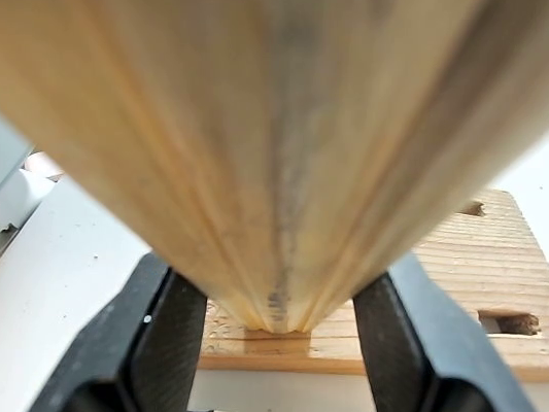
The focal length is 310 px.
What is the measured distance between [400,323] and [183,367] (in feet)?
0.164

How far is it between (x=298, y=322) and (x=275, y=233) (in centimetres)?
5.2

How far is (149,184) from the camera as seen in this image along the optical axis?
0.048m

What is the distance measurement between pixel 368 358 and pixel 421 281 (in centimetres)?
2.5

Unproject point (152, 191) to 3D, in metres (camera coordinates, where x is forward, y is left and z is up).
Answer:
(0.049, 0.018, 0.002)

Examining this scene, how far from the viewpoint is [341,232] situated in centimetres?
5.5

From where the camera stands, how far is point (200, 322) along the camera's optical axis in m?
0.081

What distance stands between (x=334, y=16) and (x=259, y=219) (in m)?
0.031

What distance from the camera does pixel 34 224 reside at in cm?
20.6

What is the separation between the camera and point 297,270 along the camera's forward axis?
0.063m

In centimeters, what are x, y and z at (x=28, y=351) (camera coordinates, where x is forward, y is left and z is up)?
(15.6, 12.0, -7.2)

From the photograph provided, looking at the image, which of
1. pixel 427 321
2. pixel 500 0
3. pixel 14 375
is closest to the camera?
pixel 500 0

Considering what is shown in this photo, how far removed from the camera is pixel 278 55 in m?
0.033

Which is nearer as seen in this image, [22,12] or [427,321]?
[22,12]

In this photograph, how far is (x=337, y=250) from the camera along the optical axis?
5.9 cm

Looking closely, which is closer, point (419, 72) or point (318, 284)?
point (419, 72)

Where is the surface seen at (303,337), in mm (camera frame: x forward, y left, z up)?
(114, -11, -49)

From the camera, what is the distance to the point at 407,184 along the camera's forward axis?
0.154ft

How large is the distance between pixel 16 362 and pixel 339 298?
167 millimetres

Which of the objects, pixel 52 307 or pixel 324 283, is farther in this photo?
pixel 52 307

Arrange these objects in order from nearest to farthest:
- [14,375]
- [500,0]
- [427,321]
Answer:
[500,0]
[427,321]
[14,375]

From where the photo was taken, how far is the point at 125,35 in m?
0.033

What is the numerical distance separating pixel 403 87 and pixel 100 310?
0.067m
